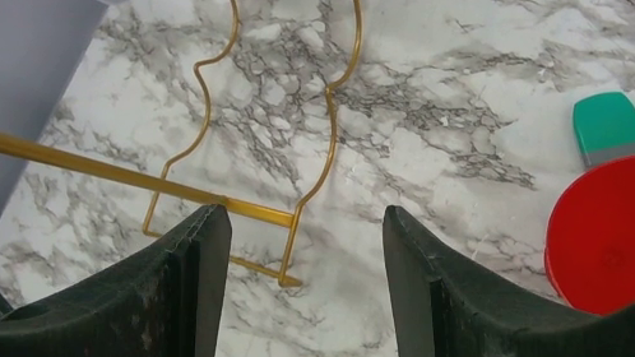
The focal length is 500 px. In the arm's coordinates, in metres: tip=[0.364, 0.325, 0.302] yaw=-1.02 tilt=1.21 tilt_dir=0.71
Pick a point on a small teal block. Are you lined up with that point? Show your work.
Small teal block: at (610, 128)
Going straight down, the gripper lands at: (458, 276)
Gap right in the picture ≈ 0.122 m
Gap up in the picture ≈ 0.098 m
Picture right, in the arm's axes = (cos(yaw), sin(yaw)) = (cos(-1.02), sin(-1.02)) = (0.523, -0.852)
Picture up, in the arm's axes = (-sin(yaw), cos(yaw)) = (0.852, 0.523)
Move = gap right × picture right + gap up × picture up = 0.122 × (0.523, -0.852) + 0.098 × (0.852, 0.523) = (0.147, -0.053) m
Goal = tip + move = (0.364, 0.325) + (0.147, -0.053) = (0.511, 0.272) m
Distance to move = √(0.147² + (-0.053)²) = 0.156 m
Lined up (within 0.02 m)? 0.156 ≥ 0.02, so no
